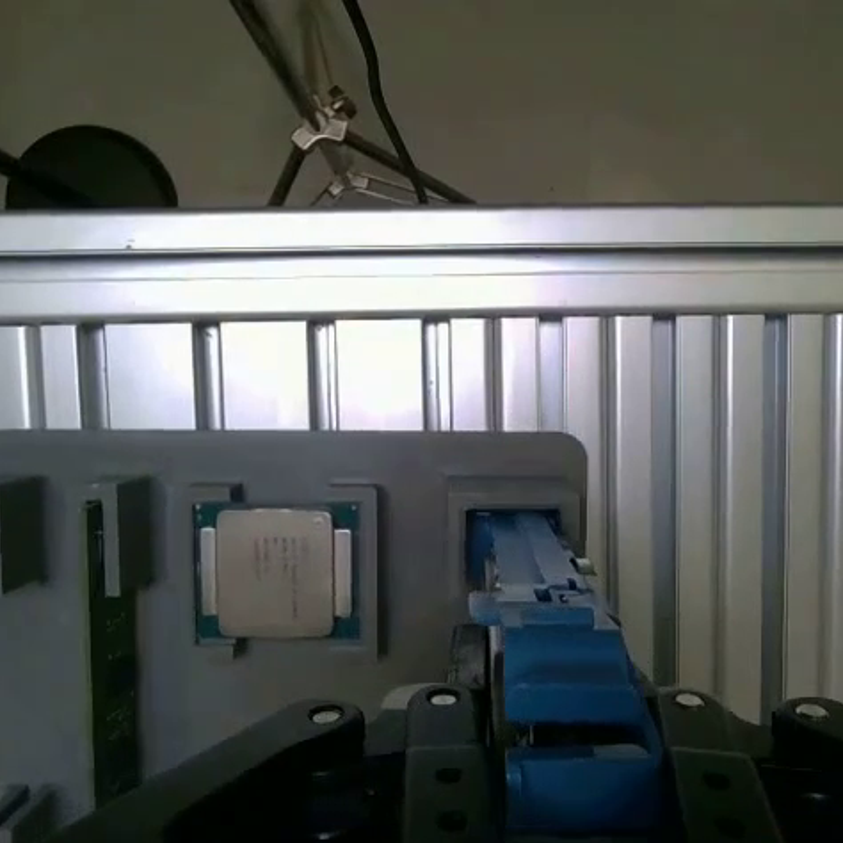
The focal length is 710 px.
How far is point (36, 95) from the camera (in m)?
1.008
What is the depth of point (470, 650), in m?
0.145
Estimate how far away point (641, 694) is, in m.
0.112
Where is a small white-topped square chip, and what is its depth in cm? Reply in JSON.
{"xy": [272, 552], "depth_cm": 23.0}
